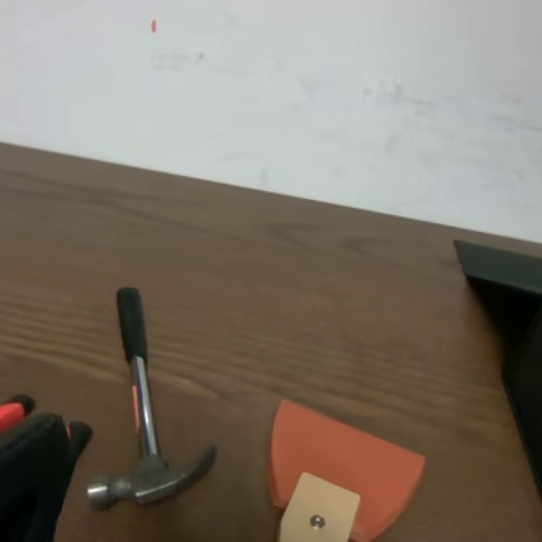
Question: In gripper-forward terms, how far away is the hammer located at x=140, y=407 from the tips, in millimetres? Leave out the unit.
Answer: 154

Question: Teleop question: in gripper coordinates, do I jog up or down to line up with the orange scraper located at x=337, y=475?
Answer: down

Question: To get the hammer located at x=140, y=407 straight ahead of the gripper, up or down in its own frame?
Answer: down

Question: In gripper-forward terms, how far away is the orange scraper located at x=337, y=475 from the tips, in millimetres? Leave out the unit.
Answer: 125

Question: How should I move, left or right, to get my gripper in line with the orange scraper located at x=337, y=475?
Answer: right

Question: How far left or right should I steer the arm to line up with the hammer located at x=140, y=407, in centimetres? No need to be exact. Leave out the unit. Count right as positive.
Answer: -10

